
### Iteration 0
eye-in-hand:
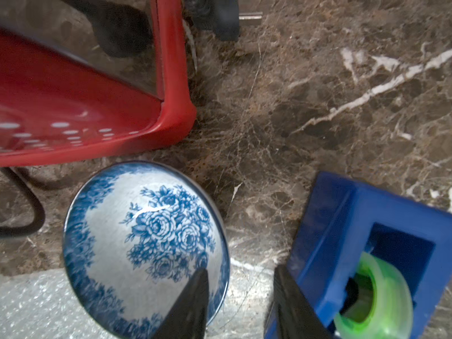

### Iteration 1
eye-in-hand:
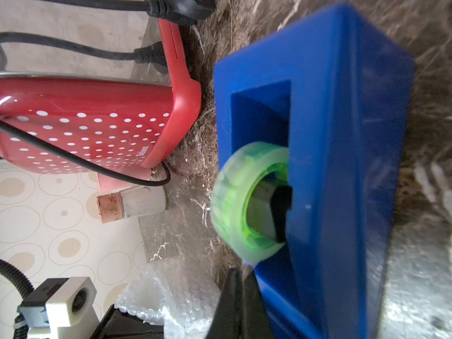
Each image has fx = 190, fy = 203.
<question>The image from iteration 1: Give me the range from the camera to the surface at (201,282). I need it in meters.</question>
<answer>0.226 meters.</answer>
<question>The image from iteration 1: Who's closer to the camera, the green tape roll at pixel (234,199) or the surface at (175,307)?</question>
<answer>The green tape roll at pixel (234,199).</answer>
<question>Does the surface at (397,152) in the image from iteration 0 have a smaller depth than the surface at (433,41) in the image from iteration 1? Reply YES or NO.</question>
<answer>NO.</answer>
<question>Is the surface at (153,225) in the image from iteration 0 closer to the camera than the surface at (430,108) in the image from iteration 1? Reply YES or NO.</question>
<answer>NO.</answer>
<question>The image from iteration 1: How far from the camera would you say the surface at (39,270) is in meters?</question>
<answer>0.643 meters.</answer>
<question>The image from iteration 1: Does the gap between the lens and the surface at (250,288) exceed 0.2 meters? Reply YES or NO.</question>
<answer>NO.</answer>
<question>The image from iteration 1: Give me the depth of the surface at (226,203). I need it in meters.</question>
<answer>0.068 meters.</answer>
